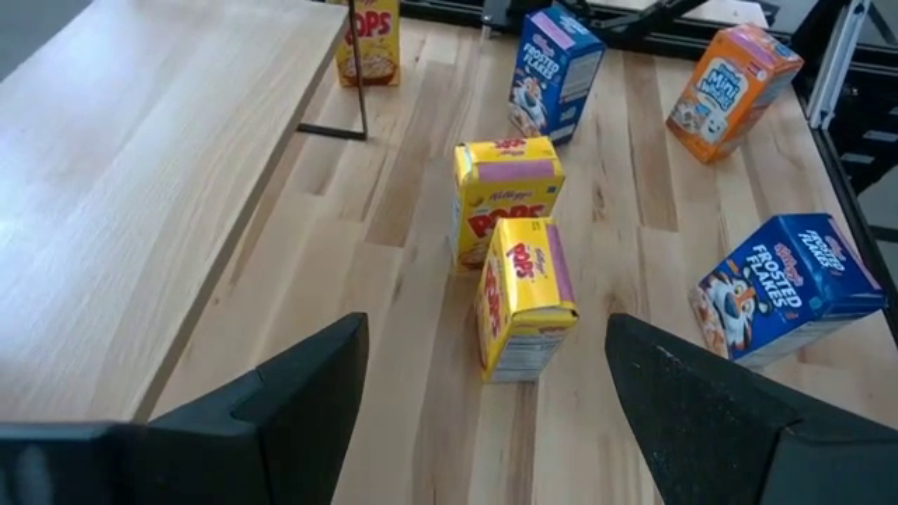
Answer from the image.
The longest side of the blue cereal box near (793,286) is approximately 0.13 m.
The width across the blue cereal box near (793,286) works out to 0.09 m.
The range from the camera to the blue cereal box near (793,286) is 0.30 m.
